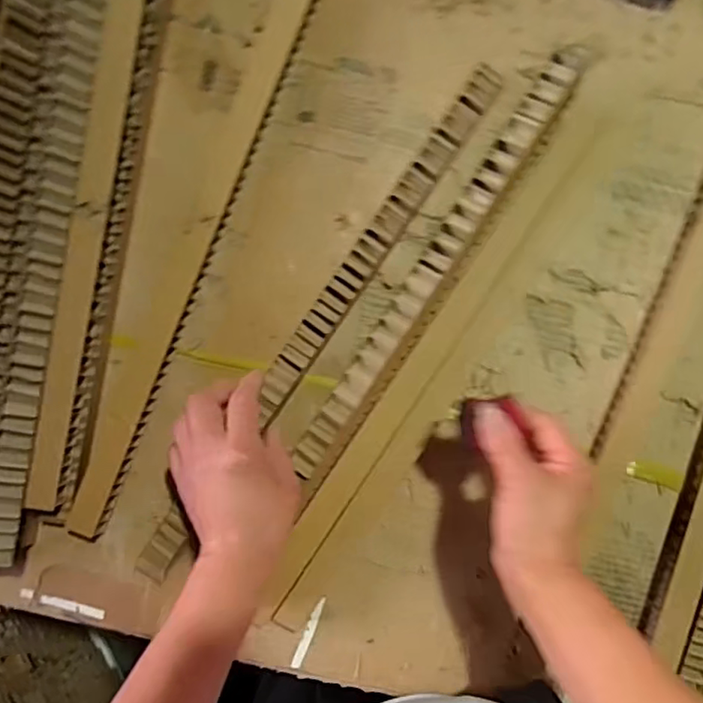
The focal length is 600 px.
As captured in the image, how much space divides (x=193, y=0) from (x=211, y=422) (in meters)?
0.368

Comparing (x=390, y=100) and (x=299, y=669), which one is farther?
(x=390, y=100)

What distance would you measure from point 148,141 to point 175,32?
0.095m

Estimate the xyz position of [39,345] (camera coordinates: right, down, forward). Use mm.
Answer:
(-241, 0, 479)

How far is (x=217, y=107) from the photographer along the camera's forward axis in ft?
1.797

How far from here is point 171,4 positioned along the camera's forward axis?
1.865 feet

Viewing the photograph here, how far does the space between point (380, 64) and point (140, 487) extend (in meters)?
0.415

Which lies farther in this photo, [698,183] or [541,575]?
[698,183]

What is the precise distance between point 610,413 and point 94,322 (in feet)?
1.441

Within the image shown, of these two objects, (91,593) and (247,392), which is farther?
(91,593)

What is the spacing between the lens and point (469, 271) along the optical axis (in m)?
0.517

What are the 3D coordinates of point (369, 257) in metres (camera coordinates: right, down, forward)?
(0.015, -0.071, 0.513)

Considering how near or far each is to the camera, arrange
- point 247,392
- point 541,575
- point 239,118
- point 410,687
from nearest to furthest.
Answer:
1. point 541,575
2. point 247,392
3. point 410,687
4. point 239,118

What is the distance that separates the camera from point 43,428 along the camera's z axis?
474 millimetres

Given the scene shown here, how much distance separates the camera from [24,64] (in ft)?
1.679

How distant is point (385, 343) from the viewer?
1.564ft

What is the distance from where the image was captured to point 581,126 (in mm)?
539

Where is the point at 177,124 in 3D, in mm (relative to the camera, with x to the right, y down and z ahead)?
(-145, -182, 548)

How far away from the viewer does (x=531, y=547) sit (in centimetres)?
37.6

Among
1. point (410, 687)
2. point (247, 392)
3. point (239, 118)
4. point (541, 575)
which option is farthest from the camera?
point (239, 118)

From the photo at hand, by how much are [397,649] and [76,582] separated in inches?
11.41

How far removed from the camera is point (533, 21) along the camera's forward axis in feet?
1.833

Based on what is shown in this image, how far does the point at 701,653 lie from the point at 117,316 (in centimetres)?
57.5
